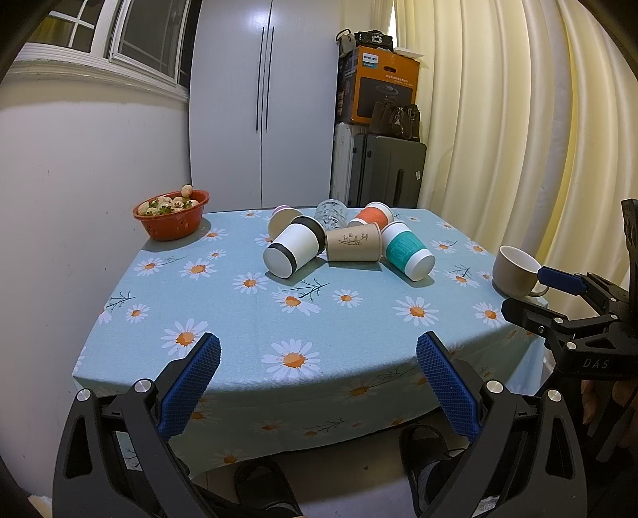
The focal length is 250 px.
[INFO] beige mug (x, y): [516, 271]
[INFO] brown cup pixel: [352, 247]
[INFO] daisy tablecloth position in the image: [279, 319]
